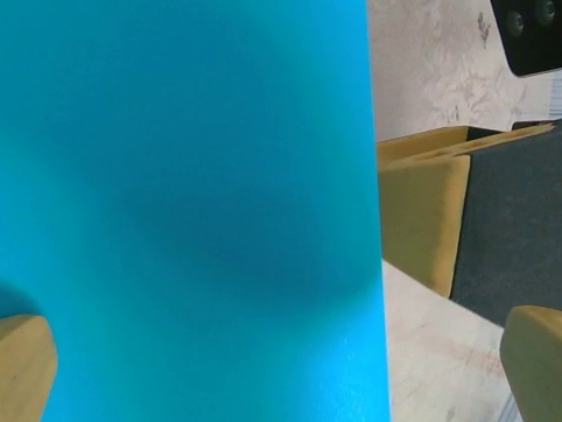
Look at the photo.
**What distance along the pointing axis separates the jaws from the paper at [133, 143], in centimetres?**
2.7 centimetres

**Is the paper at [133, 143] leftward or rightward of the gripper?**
Left

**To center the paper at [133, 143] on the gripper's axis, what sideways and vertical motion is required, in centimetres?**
Left 3.2 centimetres and up 3.0 centimetres

